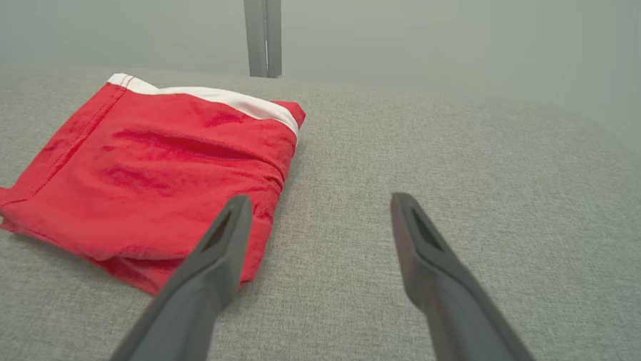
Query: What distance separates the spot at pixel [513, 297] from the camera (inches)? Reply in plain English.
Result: I'd say 8.6 in.
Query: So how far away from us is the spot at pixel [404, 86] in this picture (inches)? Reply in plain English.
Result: Maybe 28.9 in.
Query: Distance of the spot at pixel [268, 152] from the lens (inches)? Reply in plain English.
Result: Maybe 9.5 in.
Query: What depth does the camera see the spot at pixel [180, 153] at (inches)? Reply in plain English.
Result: Somewhere near 9.5 in.
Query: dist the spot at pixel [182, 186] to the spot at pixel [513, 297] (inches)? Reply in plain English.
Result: Straight line: 8.6 in.
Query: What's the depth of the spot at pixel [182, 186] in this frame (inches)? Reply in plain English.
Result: It's 8.7 in away.
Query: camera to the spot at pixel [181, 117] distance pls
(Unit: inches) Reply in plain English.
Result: 9.9 in, roughly.
